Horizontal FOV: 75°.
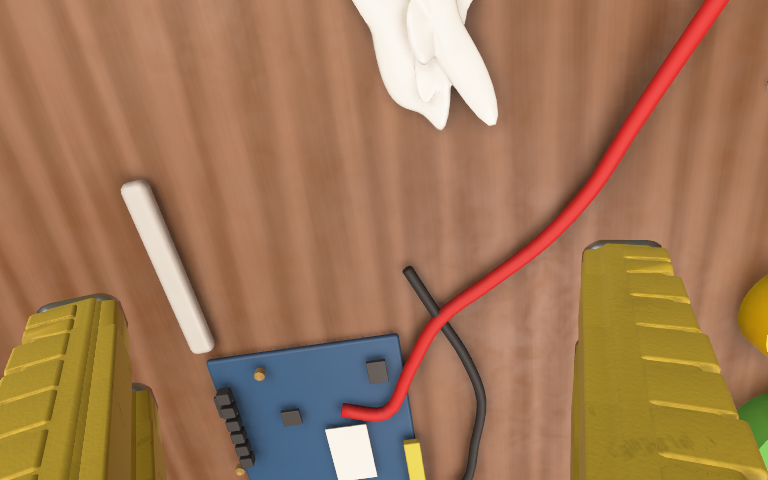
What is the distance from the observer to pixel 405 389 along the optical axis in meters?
0.575

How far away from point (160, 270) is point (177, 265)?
0.66 inches

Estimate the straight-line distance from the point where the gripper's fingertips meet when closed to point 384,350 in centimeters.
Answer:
43.2

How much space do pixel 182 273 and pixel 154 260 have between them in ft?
0.096

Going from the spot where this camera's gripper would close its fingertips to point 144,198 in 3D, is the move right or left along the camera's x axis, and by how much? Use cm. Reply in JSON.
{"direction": "left", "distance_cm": 21.7}

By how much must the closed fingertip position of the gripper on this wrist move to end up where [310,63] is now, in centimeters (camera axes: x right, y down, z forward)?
(-5.8, -18.1, 29.7)

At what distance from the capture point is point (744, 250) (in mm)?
534

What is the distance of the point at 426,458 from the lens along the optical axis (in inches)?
25.55

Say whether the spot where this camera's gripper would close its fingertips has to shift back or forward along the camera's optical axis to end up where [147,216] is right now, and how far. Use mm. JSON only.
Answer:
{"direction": "forward", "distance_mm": 333}

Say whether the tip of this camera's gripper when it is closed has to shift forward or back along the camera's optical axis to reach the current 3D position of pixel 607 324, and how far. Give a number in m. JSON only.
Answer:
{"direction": "back", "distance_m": 0.044}

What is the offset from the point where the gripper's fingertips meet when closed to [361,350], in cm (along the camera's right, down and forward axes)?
(-1.8, 9.8, 41.9)

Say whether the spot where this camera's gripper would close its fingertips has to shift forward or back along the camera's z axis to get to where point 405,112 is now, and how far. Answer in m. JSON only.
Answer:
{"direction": "forward", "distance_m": 0.317}

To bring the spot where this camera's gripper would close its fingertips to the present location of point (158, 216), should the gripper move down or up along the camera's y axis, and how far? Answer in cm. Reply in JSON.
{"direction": "up", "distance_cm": 4.9}

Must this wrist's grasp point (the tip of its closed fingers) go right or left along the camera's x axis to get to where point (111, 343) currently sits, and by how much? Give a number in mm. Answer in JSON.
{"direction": "left", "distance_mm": 54}

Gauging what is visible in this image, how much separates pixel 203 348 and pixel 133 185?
0.188m

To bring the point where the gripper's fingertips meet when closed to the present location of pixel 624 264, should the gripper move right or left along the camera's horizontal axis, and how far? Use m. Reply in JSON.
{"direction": "right", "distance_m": 0.064}

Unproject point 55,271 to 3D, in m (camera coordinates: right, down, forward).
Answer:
(-0.339, 0.032, 0.519)

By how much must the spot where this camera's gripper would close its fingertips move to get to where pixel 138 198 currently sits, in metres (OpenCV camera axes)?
(-0.222, -0.065, 0.325)

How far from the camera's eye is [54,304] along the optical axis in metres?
0.128

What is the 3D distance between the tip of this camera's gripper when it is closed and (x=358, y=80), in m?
0.348
